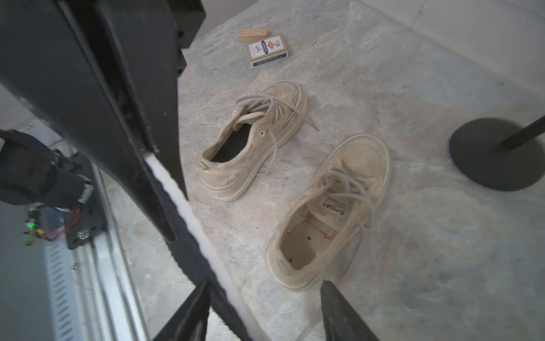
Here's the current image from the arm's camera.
1. Determine whether the gripper fingers lie to the left or right of the insole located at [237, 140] in image coordinates.
right
2. In this image, which way should the gripper move vertically to get closer to the beige shoe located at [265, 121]? Answer up or down.
up
